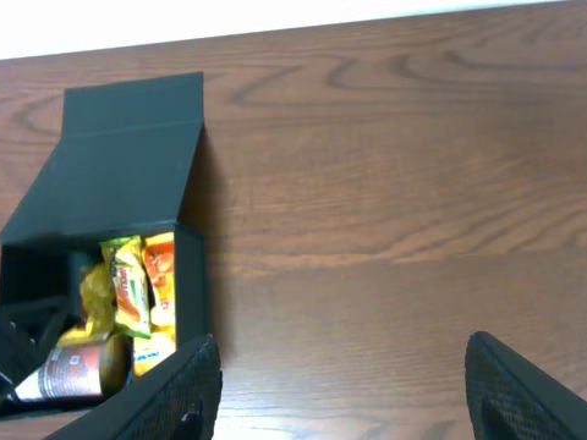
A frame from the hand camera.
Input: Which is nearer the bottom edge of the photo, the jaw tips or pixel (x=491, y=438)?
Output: pixel (x=491, y=438)
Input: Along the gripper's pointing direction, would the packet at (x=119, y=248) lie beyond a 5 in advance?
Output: yes
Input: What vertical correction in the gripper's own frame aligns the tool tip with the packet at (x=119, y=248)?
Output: 5.8 in down
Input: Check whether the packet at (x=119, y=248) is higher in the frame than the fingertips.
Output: yes
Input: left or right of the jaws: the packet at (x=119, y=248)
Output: left
